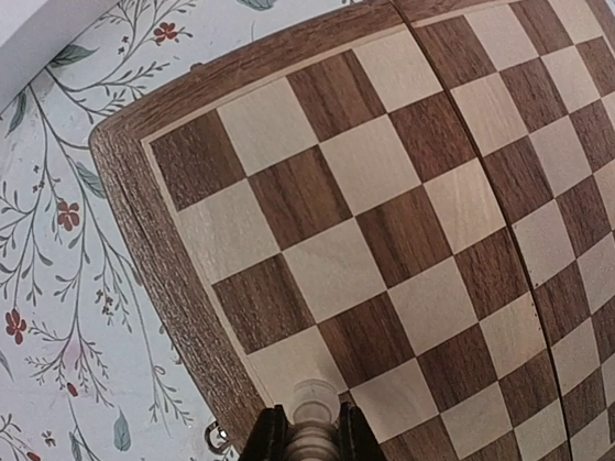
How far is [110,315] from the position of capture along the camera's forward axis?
16.1 cm

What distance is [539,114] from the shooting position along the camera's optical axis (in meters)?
0.141

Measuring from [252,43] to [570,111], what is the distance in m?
0.148

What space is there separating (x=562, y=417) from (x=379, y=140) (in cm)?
16.2

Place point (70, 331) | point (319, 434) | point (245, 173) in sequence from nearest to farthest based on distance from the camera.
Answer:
point (319, 434) → point (245, 173) → point (70, 331)

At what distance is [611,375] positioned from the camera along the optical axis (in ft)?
0.467

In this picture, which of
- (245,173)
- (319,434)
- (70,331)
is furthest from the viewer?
(70,331)

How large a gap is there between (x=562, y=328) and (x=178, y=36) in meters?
0.231

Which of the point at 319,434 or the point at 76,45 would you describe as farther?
the point at 76,45

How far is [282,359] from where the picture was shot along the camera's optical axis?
0.455 feet

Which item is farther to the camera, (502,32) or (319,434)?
(502,32)

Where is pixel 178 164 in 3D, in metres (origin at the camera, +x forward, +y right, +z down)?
(0.138, -0.050, -0.025)

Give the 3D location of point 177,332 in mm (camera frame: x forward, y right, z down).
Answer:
(138, -51, 40)

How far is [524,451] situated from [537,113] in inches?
6.32

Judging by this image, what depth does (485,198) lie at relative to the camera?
0.140 metres

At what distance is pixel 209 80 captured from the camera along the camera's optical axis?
13.8 cm

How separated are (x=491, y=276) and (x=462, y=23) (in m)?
0.111

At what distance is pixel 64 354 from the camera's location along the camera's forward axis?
0.525ft

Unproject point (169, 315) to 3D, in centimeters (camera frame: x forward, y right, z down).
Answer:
(13.8, -5.4, 3.3)

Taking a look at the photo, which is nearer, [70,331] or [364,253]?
[364,253]

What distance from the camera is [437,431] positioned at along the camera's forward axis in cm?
14.0

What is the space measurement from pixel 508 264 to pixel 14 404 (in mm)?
272

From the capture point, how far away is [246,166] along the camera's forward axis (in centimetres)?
13.8
